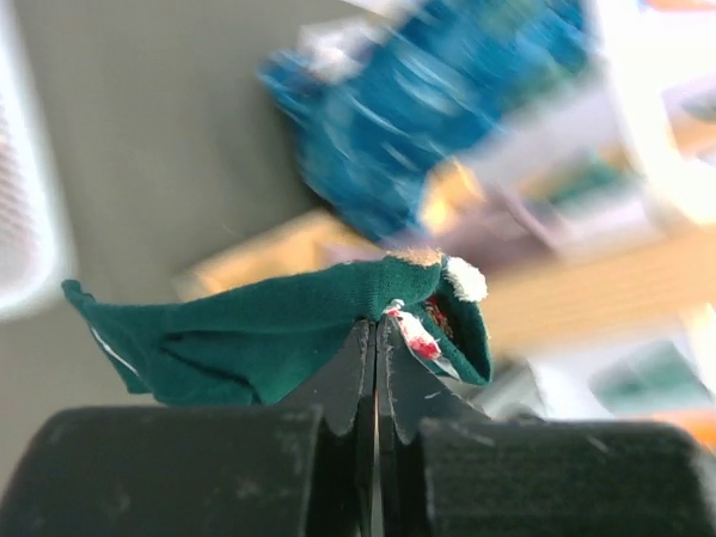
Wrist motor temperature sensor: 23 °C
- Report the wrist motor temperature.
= 23 °C
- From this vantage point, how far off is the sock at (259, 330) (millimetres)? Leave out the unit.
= 145
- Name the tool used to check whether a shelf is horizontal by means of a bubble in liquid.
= A spirit level
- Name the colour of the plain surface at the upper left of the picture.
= Grey
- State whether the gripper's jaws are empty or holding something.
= Holding something
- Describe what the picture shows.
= A dark gripper pinches a green fabric item with white and red details, above a blurry background with a shiny blue bag or wrapper and other clutter.
